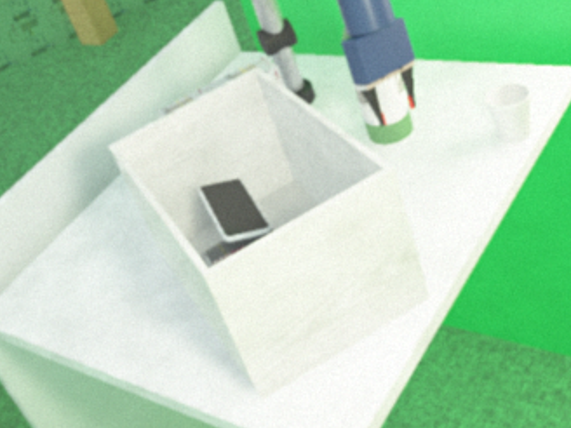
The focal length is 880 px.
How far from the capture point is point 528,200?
6.058 ft

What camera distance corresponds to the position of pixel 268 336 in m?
1.10

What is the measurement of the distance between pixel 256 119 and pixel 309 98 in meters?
0.27

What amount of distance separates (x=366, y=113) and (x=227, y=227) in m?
0.34

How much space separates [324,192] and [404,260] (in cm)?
24.5

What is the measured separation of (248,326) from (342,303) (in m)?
0.13

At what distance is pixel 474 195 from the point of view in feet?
4.36

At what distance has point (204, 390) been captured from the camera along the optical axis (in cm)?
118.0

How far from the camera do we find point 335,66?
1731mm

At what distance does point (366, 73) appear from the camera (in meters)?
1.10

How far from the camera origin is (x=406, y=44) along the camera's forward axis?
44.75 inches

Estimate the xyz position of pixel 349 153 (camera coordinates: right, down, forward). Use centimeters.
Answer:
(8.2, -7.8, 115.6)

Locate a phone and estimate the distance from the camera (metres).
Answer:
(234, 209), 1.305 metres

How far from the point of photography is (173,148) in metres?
1.34

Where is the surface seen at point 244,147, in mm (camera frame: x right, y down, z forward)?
(-65, -106, 1403)

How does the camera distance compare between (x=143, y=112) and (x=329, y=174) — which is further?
(x=143, y=112)
